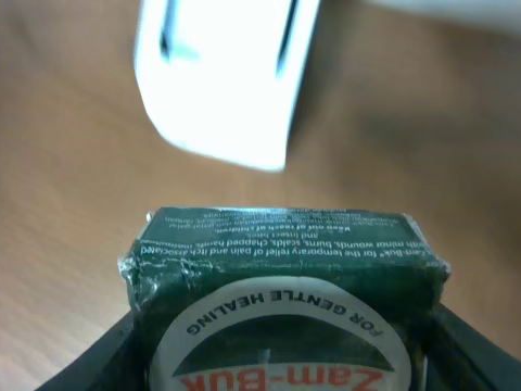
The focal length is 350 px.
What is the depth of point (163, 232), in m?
0.08
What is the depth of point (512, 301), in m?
0.21
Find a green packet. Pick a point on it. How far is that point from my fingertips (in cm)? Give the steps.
Where the fingertips would meet: pixel (269, 323), depth ≈ 9.5 cm
Green packet: pixel (284, 297), depth ≈ 6.7 cm
Forward = object depth − fingertip depth = 6.7 − 9.5 = -2.8 cm
Right of the fingertips ≈ 0.3 cm
Down from the fingertips ≈ -1.5 cm
Straight-line distance = √(forward² + right² + down²) = √((-2.8)² + 0.3² + (-1.5)²) = 3.2 cm
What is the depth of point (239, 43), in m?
0.17
